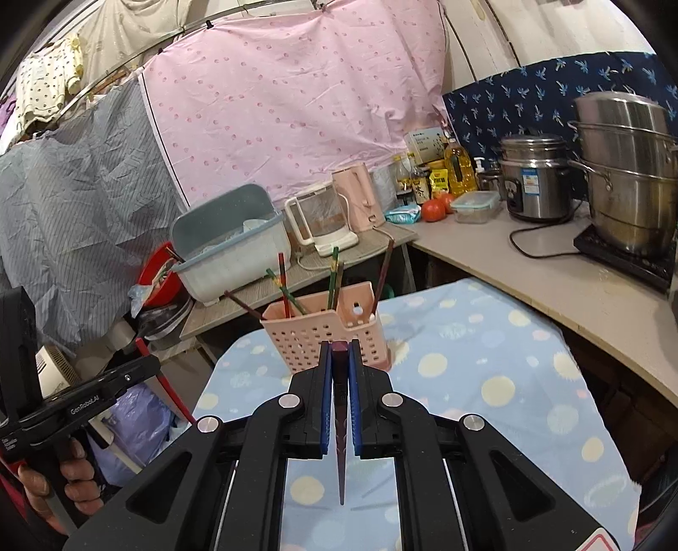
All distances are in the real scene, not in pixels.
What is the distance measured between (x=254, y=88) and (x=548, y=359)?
3.934 ft

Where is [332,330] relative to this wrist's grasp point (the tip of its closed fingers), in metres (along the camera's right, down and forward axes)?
(-0.015, 0.031, 0.262)

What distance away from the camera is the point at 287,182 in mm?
974

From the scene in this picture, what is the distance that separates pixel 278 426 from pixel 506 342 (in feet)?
1.410

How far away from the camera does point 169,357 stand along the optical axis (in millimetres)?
760

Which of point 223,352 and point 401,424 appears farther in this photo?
point 223,352

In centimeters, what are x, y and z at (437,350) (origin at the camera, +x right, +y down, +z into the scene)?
(16.5, 11.1, 41.9)

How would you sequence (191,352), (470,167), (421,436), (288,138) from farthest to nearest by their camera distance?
(288,138), (470,167), (191,352), (421,436)

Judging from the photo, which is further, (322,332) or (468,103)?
(468,103)

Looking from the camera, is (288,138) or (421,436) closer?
(421,436)

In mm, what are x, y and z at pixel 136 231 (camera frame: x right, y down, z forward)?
(-861, -227, 844)

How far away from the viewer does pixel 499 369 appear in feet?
1.092

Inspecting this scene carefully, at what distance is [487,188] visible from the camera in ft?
2.883

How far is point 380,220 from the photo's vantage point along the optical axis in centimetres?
94.9

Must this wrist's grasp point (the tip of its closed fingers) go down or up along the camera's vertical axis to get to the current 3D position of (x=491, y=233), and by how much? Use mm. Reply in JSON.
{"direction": "up", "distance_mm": 186}

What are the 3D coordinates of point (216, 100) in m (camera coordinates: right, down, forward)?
(-0.484, -0.716, 0.747)

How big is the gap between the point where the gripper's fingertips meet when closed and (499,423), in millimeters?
281

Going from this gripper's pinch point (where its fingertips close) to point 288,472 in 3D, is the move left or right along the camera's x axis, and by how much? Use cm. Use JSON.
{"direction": "left", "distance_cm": 7.5}

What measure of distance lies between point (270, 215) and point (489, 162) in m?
1.010

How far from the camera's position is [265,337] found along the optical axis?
646 millimetres

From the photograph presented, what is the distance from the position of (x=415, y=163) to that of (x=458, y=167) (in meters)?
0.224

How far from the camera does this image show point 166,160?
0.778 m

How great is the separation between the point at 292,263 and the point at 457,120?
3.418ft

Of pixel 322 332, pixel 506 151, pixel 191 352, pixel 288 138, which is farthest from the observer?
pixel 288 138

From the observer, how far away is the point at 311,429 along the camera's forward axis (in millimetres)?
69

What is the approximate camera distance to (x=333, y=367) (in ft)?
0.370

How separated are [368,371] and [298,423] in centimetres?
3.6
